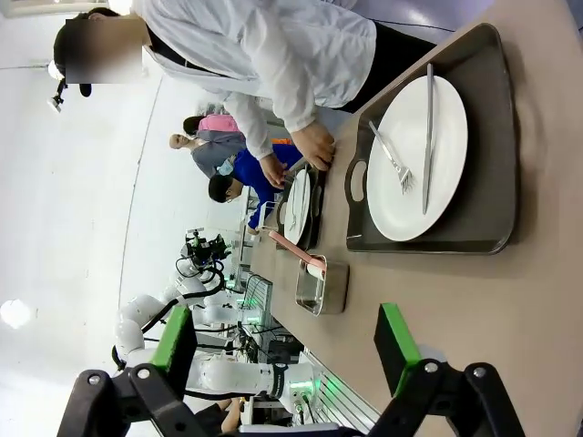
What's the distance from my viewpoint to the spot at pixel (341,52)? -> 0.72 meters
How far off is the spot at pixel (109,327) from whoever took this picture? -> 3.99 meters
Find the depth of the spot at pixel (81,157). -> 3.82 meters
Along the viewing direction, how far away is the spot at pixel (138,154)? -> 4.08 meters
